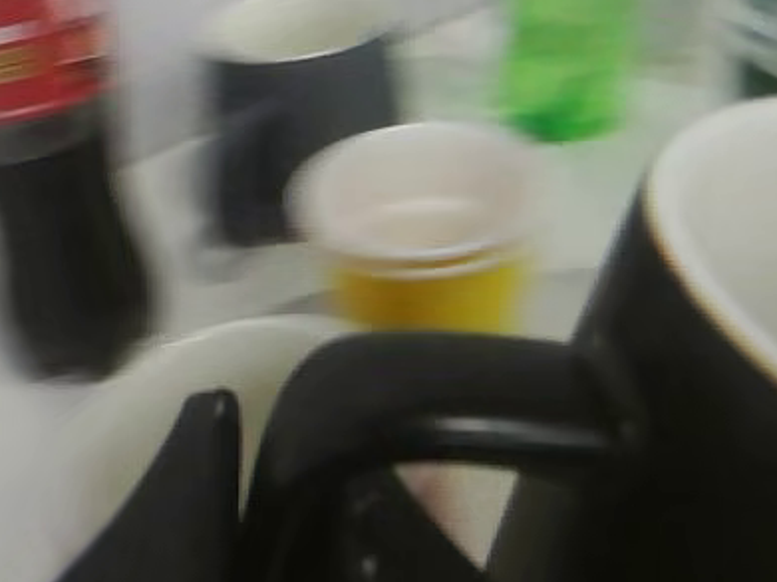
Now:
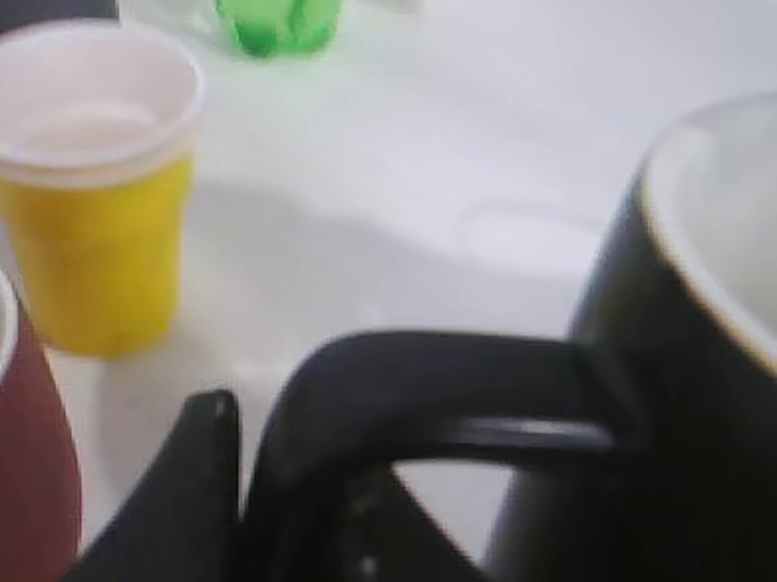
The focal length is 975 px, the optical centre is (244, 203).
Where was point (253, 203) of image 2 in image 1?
[566, 288]
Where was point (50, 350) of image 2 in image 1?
hidden
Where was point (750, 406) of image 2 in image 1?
on the gripper
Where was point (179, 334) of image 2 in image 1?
hidden
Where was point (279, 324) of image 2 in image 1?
hidden
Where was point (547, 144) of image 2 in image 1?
out of view
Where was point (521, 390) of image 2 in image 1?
on the gripper
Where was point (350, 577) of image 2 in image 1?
on the gripper
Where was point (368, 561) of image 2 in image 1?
on the gripper
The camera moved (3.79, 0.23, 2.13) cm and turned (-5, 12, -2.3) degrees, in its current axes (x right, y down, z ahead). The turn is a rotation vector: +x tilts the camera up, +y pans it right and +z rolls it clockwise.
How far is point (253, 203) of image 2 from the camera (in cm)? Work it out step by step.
Match in image 1: (566, 288)
Lens distortion: small
With the camera's turn undone = (566, 288) rotated by (5, -12, 2.3) degrees = (349, 209)
Parallax in x = 349 − 253 = 96 px
Pixels from centre = 349 − 244 = 105 px
Depth = (focal length × move right − pixels from centre × move ahead) / parallax = (975 × 3.79 − 105 × 2.13) / 96 = (3695.25 − 223.65) / 96 = 3471.6 / 96 = 36.2 cm
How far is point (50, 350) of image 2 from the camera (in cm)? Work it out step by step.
Match in image 1: hidden, so can't triangulate
Depth ≈ 31.0 cm
